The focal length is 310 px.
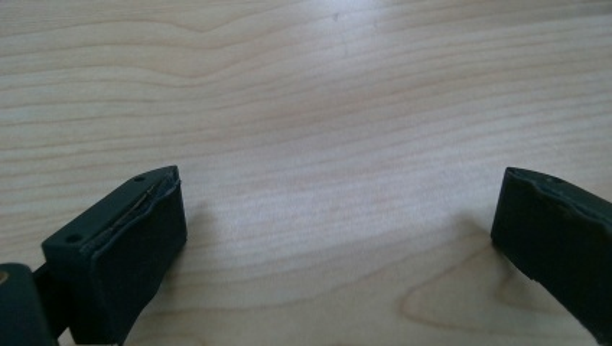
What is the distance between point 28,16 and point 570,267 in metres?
0.214

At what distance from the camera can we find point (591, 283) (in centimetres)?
6.0

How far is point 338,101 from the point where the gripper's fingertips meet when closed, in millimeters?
30

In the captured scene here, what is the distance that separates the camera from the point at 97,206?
2.58 inches

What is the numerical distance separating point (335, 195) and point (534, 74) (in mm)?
97

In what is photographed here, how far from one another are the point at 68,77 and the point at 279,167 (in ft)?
0.314

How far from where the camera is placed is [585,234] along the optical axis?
0.197 feet

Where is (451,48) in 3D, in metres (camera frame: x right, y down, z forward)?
(0.061, -0.052, 0.130)

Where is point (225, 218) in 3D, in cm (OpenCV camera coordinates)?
(-2.6, 1.4, 10.0)

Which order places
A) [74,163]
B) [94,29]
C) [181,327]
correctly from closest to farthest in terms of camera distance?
[181,327] < [74,163] < [94,29]

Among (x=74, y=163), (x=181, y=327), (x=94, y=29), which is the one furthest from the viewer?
(x=94, y=29)

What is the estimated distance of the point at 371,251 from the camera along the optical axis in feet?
0.314

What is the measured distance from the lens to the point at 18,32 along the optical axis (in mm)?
136

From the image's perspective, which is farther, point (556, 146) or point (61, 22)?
point (61, 22)

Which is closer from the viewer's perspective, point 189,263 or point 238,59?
point 189,263

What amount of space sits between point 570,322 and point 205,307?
0.103m

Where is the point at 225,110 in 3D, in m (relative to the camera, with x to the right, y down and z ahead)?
(-0.030, -0.024, 0.118)

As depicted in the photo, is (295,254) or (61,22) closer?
(295,254)

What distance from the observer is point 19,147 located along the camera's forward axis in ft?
0.366

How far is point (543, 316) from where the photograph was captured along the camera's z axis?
0.088m

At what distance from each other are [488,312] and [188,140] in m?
0.110

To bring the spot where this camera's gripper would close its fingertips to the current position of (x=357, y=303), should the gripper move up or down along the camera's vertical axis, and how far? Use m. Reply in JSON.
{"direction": "down", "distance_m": 0.035}

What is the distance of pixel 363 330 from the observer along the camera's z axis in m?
0.087

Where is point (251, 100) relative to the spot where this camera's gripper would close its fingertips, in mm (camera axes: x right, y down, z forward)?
(-31, -30, 8)

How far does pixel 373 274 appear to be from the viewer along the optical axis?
0.093 metres

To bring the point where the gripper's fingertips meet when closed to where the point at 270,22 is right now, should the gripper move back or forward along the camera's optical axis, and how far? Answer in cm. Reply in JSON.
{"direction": "forward", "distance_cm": 2.5}

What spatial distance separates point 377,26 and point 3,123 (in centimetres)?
15.2
